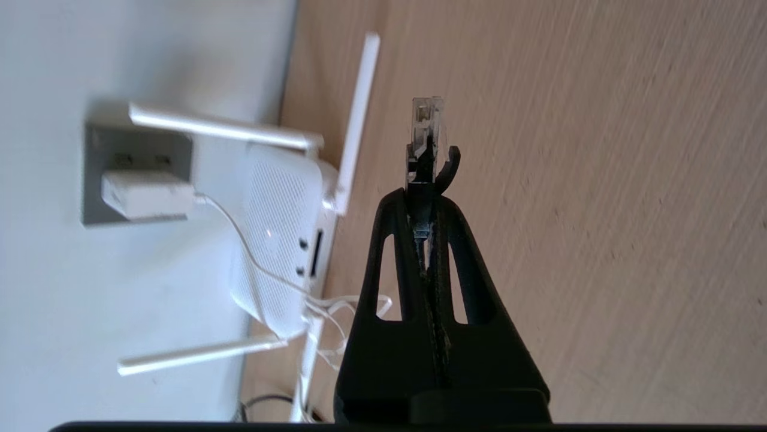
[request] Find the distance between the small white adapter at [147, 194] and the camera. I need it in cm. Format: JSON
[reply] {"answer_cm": 32.7}
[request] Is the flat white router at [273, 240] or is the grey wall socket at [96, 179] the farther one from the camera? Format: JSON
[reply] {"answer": "flat white router"}
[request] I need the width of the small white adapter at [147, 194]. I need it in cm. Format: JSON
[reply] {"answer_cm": 4.4}
